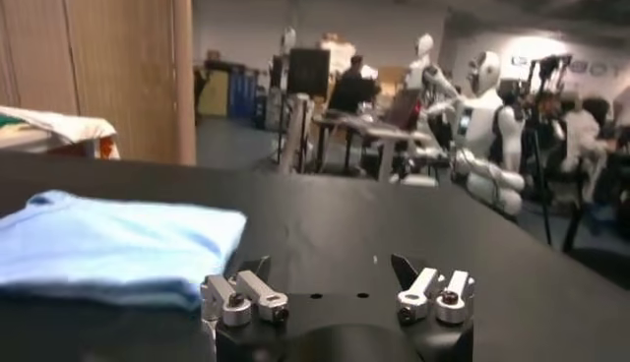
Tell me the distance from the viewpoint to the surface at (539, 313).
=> around 0.38 metres
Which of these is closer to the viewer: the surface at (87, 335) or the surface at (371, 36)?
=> the surface at (87, 335)
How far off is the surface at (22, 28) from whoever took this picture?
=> around 1.76 metres
